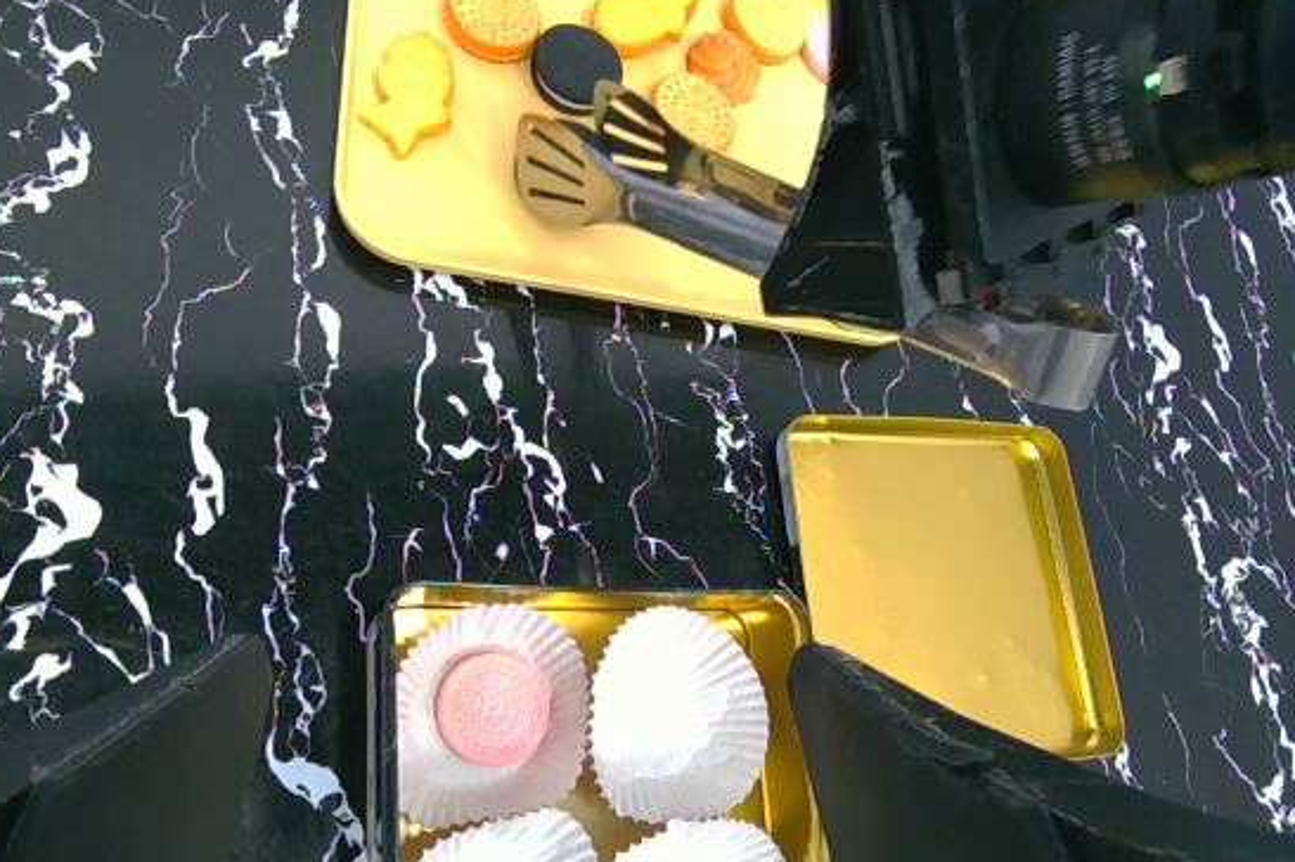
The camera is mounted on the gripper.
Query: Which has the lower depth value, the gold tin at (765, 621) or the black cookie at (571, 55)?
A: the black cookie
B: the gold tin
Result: B
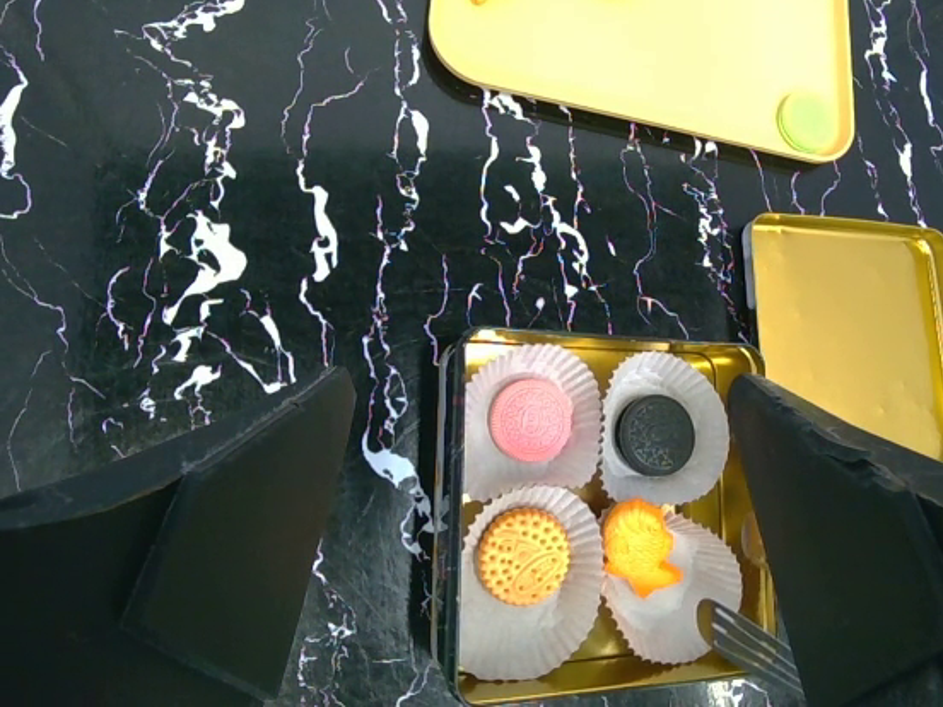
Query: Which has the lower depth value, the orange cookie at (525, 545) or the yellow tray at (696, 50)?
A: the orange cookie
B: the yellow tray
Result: A
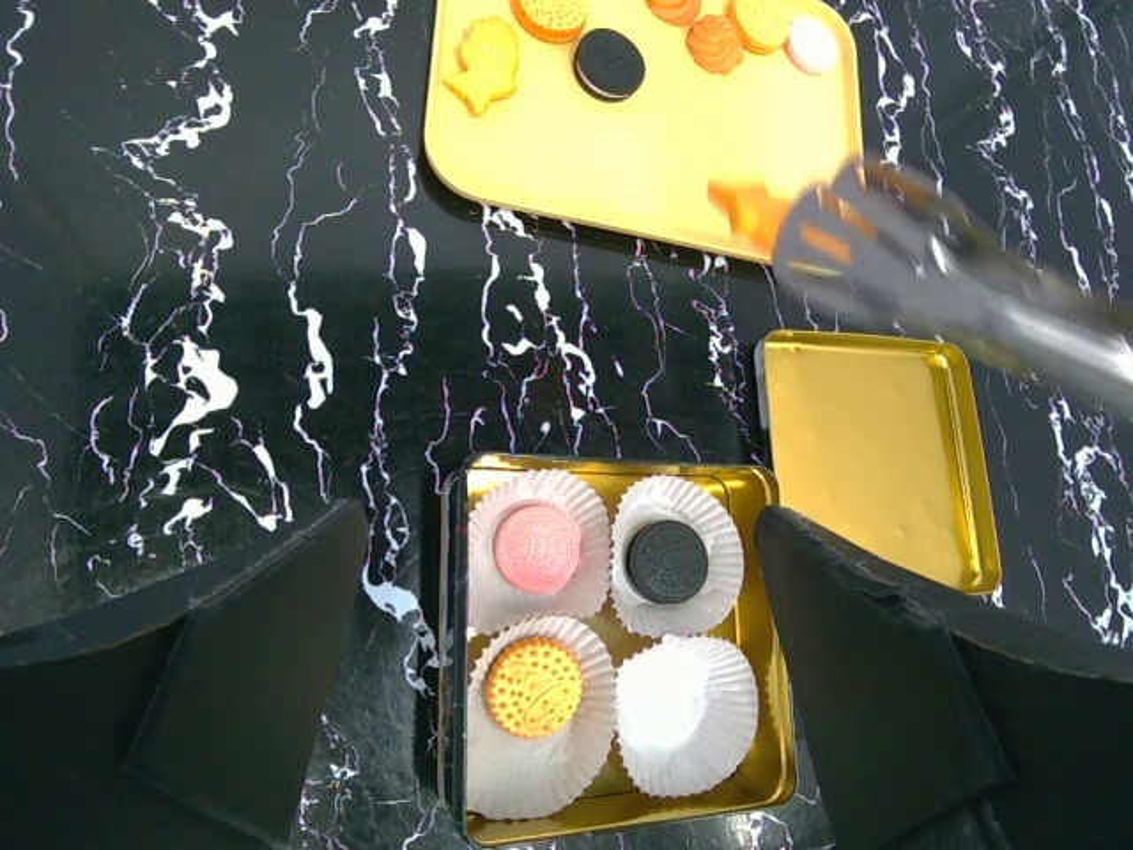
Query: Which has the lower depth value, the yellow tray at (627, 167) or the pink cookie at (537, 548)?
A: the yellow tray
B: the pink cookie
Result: B
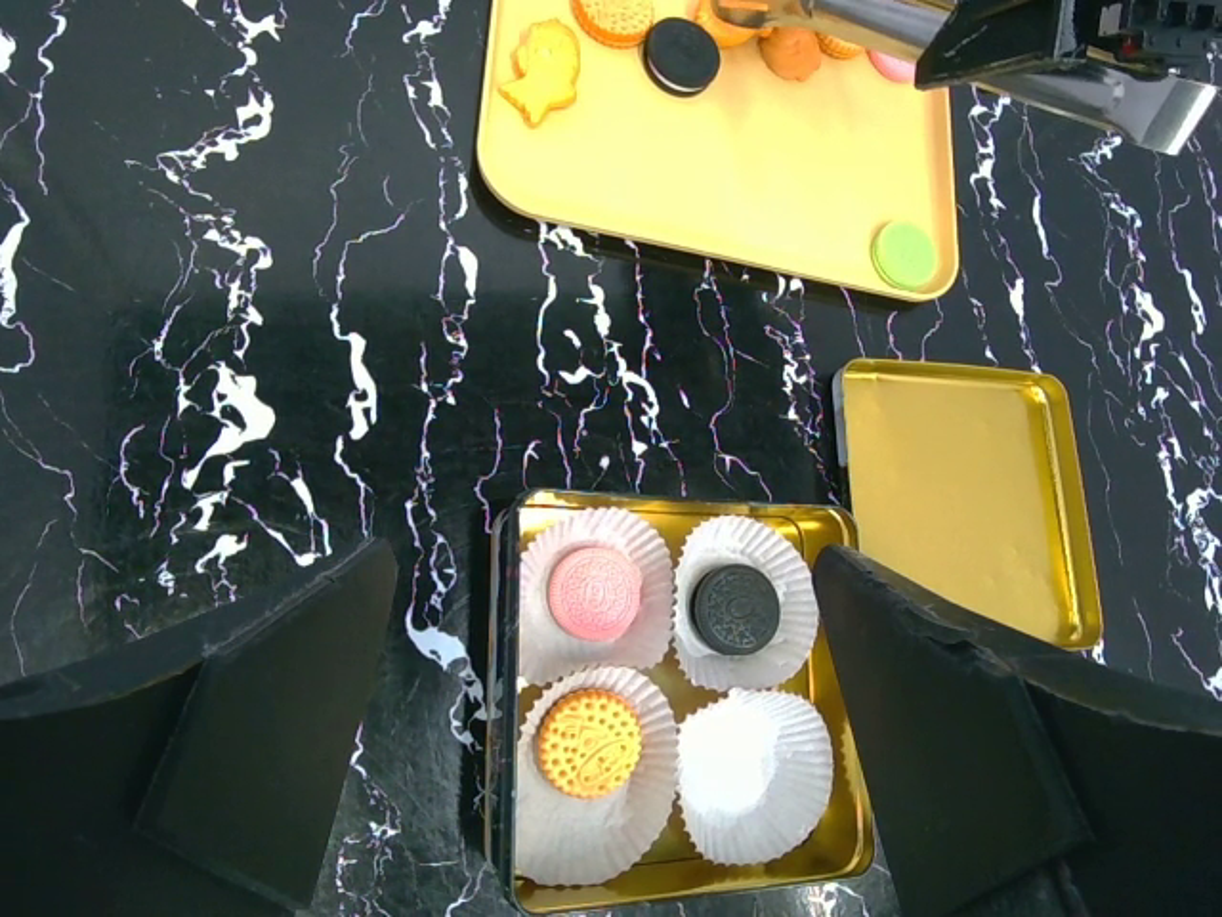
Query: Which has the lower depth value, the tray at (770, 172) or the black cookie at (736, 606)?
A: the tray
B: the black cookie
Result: B
